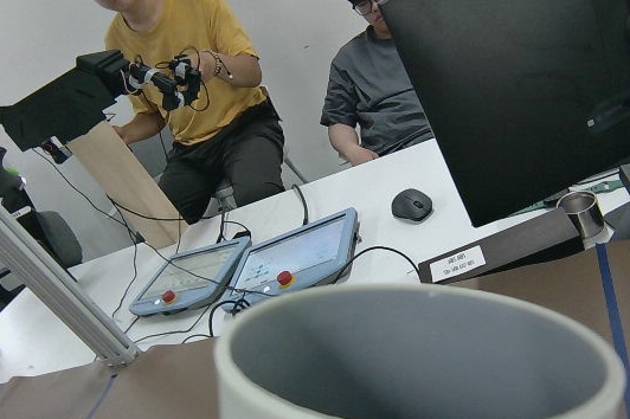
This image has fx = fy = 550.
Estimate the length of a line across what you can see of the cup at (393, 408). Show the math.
Actual span ≈ 7.2 cm
Endpoints: (220, 408), (617, 408)
Apparent span = 617 − 220 = 397 px
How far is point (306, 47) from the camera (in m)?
2.547
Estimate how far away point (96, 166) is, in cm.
153.7
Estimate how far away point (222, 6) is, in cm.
182.1
